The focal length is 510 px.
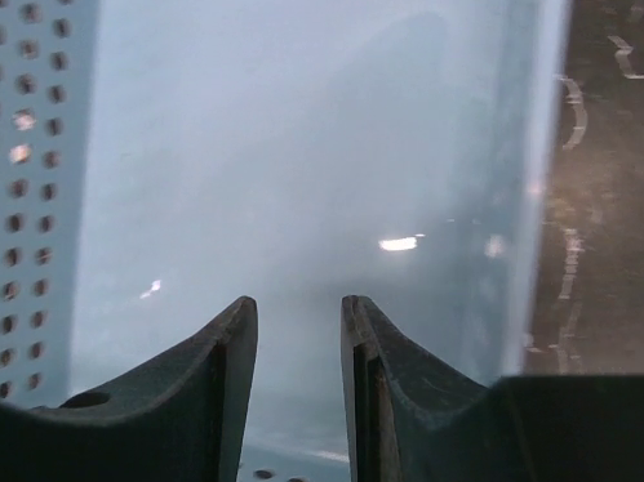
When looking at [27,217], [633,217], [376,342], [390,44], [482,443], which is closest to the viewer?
[482,443]

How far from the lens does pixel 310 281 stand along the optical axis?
8.74 inches

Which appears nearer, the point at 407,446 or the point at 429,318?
the point at 407,446

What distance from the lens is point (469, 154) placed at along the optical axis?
7.96 inches

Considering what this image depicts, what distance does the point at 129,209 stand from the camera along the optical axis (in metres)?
0.248

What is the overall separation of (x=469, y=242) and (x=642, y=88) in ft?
0.274

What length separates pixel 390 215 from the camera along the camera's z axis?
212mm

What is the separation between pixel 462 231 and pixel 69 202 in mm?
188

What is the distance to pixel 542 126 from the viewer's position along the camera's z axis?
0.404ft

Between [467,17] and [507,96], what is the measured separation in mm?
36

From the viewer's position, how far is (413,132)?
208mm

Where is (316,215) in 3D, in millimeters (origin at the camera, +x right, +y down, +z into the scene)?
(-2, -11, 221)

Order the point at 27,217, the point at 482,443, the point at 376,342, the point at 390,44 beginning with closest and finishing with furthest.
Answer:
1. the point at 482,443
2. the point at 376,342
3. the point at 390,44
4. the point at 27,217

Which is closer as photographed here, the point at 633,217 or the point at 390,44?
the point at 633,217

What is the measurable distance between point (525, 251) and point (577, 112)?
9.8 cm

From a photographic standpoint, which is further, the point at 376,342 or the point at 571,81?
the point at 571,81

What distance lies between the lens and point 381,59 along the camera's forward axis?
0.695 feet

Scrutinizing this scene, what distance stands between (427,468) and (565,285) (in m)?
0.161

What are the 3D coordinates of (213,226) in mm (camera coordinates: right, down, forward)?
(-50, -7, 235)

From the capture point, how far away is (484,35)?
19.8 cm

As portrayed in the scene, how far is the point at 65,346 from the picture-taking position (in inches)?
10.14

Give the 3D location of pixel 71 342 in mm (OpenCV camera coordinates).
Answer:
(-128, 52, 259)

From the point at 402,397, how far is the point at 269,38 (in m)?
0.194
